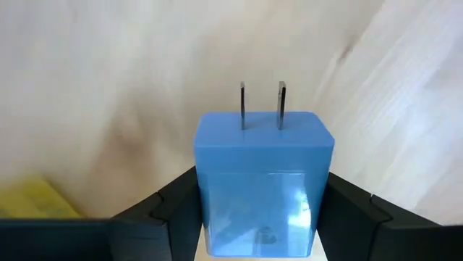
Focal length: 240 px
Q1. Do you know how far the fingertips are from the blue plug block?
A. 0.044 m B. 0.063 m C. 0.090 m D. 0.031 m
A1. D

